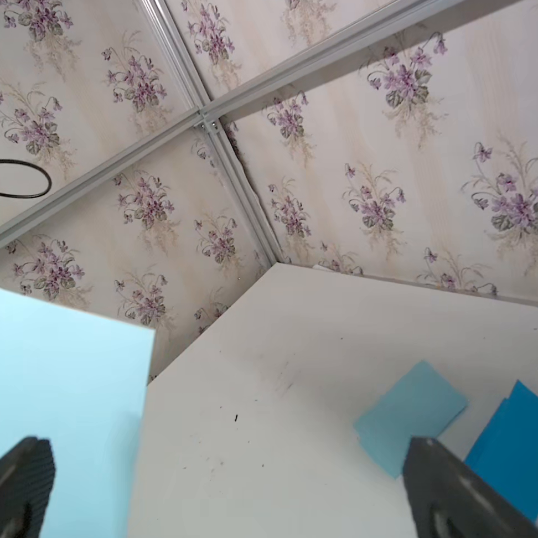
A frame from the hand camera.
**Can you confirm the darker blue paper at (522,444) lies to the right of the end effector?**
Yes

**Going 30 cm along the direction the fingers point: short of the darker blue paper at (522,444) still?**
No

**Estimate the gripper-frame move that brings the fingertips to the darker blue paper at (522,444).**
27.6 cm to the right / 22.0 cm down / 17.1 cm forward

